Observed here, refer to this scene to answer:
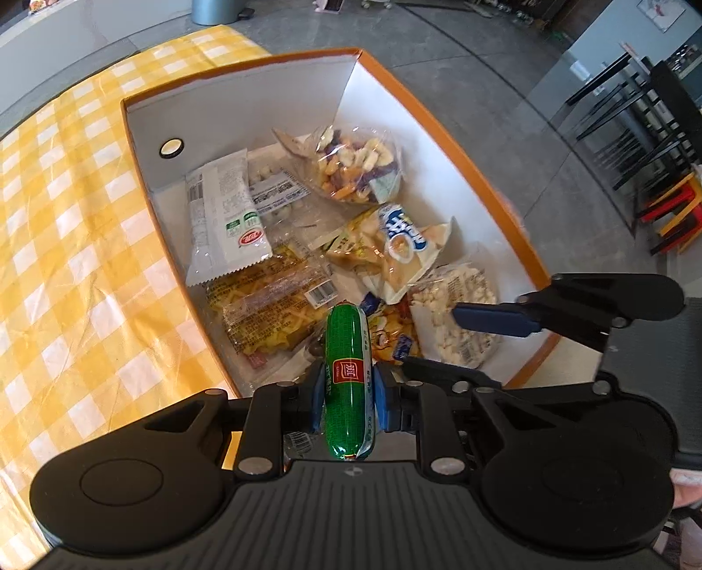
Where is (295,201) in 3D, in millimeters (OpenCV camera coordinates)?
(-50, -78, 267)

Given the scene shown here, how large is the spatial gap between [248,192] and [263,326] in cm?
11.1

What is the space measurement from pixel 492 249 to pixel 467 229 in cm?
2.9

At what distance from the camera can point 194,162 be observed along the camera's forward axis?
22.0cm

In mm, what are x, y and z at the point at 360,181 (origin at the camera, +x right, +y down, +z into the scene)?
(6, -100, 280)

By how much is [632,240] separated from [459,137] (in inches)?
52.08

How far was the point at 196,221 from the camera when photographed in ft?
0.750

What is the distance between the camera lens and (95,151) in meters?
0.218

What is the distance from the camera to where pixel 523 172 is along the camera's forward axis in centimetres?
112.2

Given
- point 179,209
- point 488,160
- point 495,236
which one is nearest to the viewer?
point 179,209

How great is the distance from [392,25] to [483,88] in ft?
1.924

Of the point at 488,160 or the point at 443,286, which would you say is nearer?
the point at 443,286

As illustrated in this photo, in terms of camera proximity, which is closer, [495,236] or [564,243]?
[495,236]

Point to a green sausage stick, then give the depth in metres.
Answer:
(348,368), 0.138 metres

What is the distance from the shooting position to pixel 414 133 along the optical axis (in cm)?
26.7

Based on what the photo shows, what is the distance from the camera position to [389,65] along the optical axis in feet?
3.581

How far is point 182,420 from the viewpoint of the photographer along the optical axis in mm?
80

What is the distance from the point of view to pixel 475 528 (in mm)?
42
